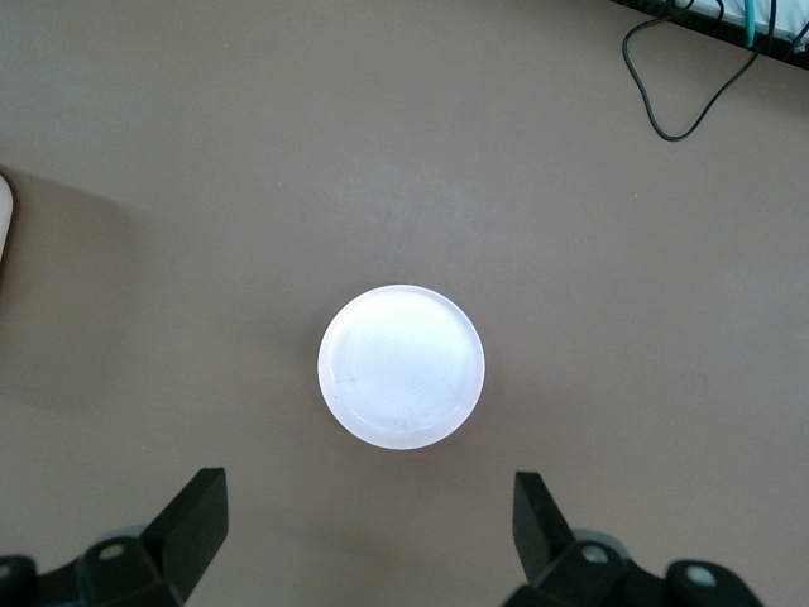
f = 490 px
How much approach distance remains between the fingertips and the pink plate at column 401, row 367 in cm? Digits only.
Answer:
39.0
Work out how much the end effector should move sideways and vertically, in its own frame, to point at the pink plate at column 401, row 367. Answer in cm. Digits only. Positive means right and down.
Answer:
[0.7, 5.6]
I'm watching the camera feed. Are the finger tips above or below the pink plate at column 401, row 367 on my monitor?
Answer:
below
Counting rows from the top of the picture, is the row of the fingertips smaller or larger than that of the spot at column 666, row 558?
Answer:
smaller
